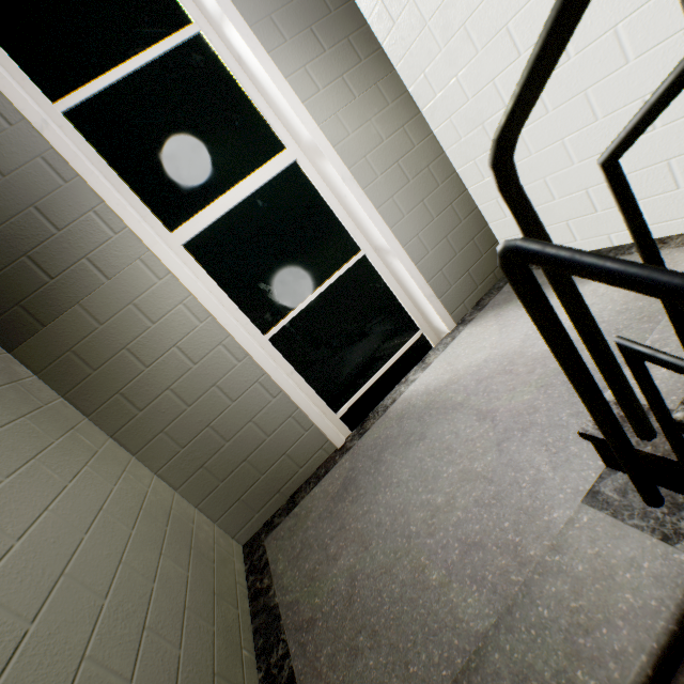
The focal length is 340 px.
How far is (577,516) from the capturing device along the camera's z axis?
1.13 m

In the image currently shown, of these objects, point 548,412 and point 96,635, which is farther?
point 548,412

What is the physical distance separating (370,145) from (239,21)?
41.0 inches

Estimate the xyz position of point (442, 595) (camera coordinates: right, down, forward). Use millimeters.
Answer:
(358, 899, 1212)

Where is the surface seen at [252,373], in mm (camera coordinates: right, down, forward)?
(-582, 205, 2229)

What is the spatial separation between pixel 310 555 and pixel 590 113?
2746 mm

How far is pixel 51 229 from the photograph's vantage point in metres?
1.82

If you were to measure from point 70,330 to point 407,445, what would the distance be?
199 cm

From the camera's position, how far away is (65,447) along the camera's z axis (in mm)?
1574

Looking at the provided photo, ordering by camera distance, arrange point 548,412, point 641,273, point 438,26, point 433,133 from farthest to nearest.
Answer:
point 433,133, point 438,26, point 548,412, point 641,273

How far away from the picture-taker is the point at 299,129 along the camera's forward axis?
2.28 metres

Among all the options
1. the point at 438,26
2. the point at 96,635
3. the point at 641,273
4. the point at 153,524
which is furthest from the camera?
the point at 438,26

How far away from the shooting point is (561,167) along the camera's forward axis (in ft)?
6.85

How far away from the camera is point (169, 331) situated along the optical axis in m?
2.04

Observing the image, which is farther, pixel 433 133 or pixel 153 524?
pixel 433 133

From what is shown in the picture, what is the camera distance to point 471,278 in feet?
9.16

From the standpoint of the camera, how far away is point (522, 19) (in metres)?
1.74

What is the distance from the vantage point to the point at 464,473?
1.56 m

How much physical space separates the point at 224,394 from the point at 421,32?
259 cm

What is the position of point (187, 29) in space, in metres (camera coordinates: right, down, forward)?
(-0.96, -1.95, 2.13)

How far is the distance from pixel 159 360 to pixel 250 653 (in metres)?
1.53

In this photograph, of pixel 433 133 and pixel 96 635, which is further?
pixel 433 133

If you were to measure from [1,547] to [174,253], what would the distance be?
1620mm
